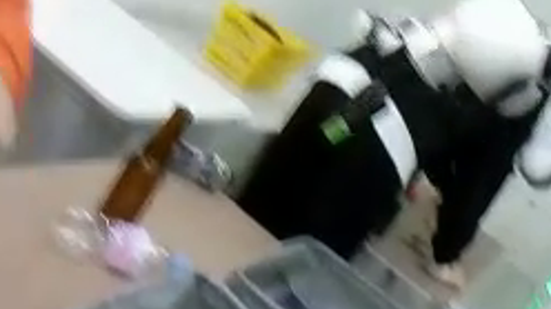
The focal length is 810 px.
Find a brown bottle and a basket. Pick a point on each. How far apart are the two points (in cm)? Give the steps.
Brown bottle: pixel (145, 170), depth ~ 94.8 cm
Basket: pixel (258, 54), depth ~ 240.2 cm
Difference across the image ~ 45.0 cm
Depth difference = 240.2 - 94.8 = 145.4 cm
Total distance = sqrt(difference across the image**2 + depth difference**2) = sqrt(45.0**2 + 145.4**2) = 152.2 cm
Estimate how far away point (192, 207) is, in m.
1.22
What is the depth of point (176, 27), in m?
2.73
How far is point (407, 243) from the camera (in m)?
2.36
